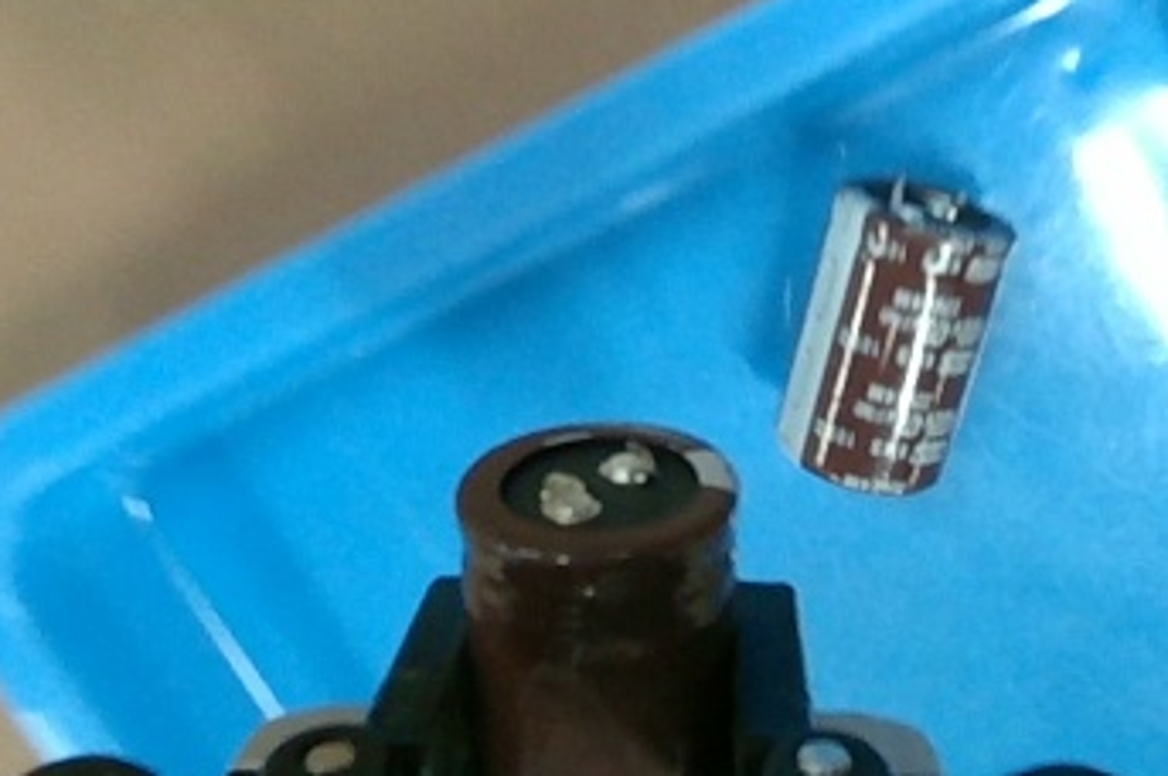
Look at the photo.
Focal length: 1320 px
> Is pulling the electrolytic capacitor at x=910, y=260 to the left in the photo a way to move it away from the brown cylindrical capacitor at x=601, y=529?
no
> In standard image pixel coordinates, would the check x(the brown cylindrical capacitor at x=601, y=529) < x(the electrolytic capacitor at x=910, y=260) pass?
yes
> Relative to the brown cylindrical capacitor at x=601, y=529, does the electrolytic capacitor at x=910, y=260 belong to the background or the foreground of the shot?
the background
